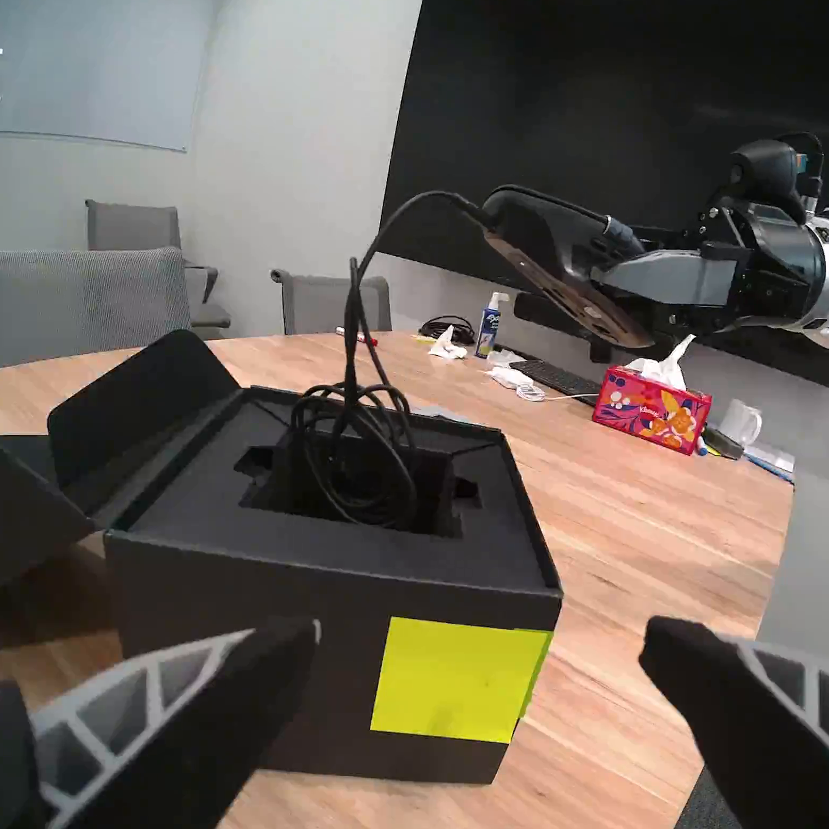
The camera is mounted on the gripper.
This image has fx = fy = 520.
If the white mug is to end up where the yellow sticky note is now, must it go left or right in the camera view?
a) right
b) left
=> b)
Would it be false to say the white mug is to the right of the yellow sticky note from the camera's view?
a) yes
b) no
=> b)
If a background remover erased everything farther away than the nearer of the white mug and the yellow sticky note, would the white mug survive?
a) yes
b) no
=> b)
